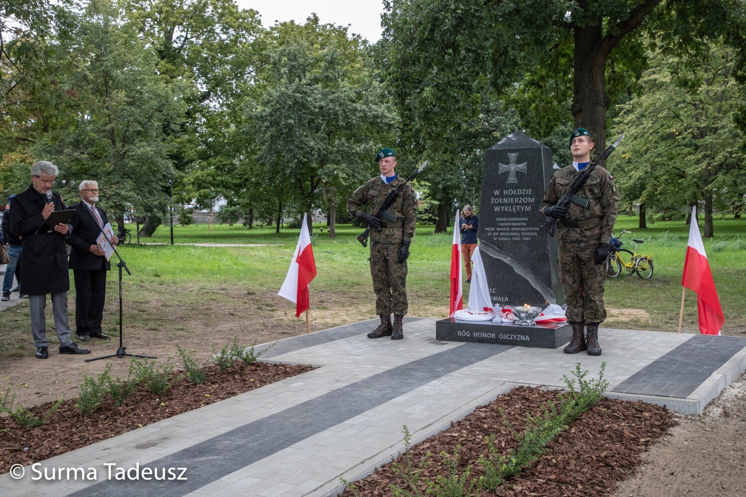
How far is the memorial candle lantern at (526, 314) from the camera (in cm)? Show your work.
Edge pixels: (511, 309), (541, 309)
True span ~ 36.8 cm
Span in pixels = 541 - 511 = 30 px
Focal length ~ 700 px
Distance = focal length * true span / span in pixels = 700 * 36.8 / 30 = 858.7 cm
